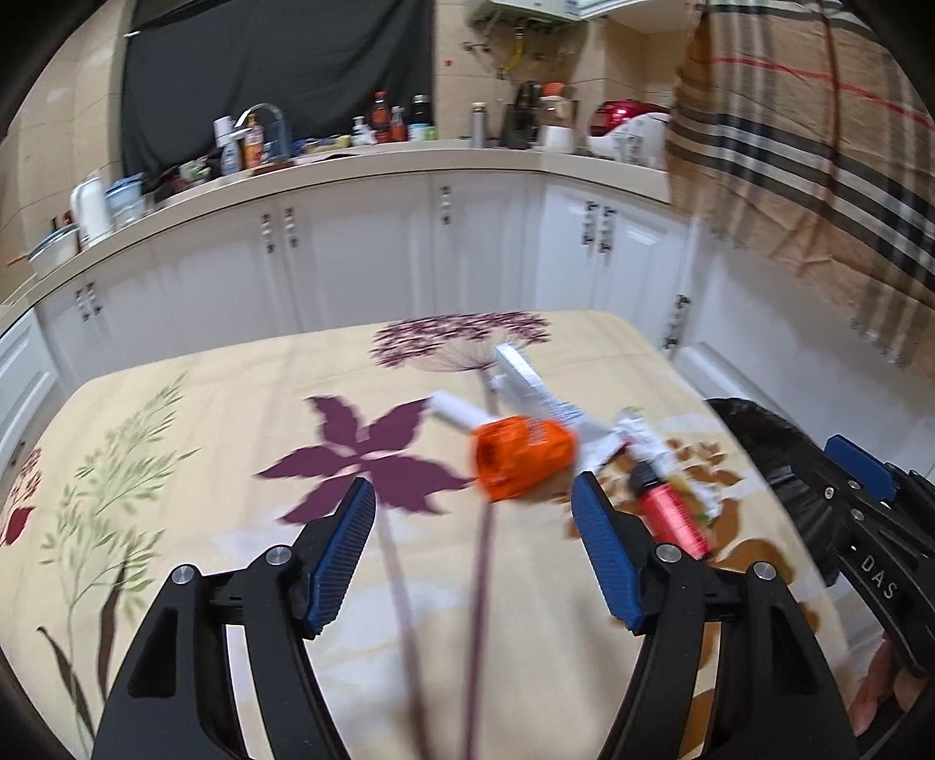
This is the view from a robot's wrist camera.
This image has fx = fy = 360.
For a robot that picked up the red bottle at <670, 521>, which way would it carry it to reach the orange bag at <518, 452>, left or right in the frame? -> Left
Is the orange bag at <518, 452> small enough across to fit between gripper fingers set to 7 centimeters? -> Yes
